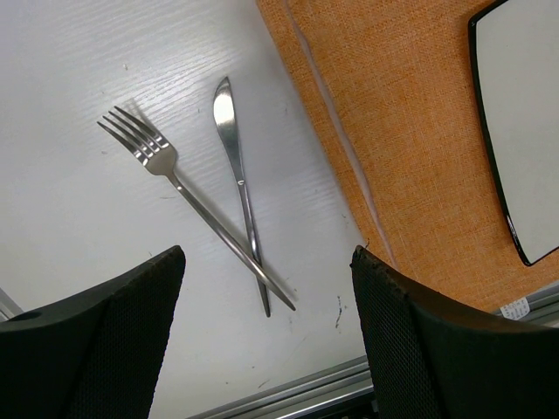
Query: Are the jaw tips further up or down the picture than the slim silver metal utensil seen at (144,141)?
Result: Down
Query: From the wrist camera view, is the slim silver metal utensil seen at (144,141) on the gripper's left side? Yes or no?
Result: Yes
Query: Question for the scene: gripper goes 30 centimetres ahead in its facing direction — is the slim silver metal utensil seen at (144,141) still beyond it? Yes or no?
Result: No
